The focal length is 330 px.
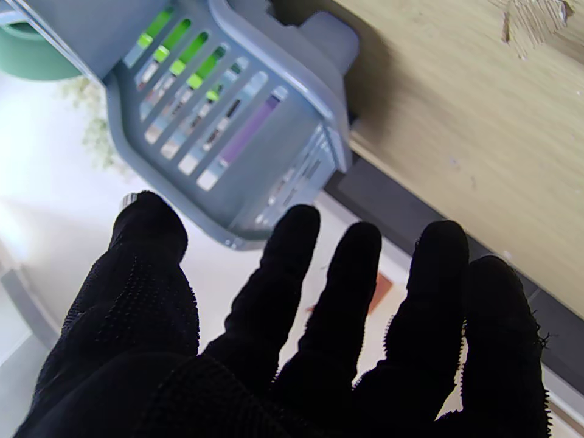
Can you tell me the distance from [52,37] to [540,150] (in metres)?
0.349

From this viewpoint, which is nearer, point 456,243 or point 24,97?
point 456,243

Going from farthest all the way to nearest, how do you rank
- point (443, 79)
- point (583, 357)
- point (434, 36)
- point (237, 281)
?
point (237, 281) > point (583, 357) > point (443, 79) > point (434, 36)

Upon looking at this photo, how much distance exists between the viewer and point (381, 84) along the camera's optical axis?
0.312 metres

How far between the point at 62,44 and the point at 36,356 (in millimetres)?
794

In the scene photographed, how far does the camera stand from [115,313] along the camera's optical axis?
71mm

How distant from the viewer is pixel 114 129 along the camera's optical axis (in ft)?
0.857

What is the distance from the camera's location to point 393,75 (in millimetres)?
279

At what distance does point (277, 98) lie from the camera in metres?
0.261

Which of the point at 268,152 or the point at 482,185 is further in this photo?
the point at 482,185

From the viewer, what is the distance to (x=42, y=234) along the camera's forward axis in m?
0.829

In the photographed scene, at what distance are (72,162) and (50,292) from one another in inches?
12.86

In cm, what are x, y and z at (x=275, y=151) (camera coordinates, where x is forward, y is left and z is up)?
(26.6, 1.3, 5.4)

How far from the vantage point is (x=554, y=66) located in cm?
16.1

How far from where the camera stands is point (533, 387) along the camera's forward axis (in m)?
0.090

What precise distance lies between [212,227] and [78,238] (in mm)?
738

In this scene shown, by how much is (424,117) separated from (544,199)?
122 mm

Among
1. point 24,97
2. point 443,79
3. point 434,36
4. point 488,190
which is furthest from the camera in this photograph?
point 24,97

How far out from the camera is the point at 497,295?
99 mm

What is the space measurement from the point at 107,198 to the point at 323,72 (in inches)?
29.87

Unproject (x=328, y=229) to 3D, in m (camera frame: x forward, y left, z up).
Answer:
(0.667, -0.072, -0.021)

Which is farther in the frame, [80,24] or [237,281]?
[237,281]

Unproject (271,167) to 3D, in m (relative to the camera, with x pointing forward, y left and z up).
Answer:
(0.268, 0.017, 0.041)
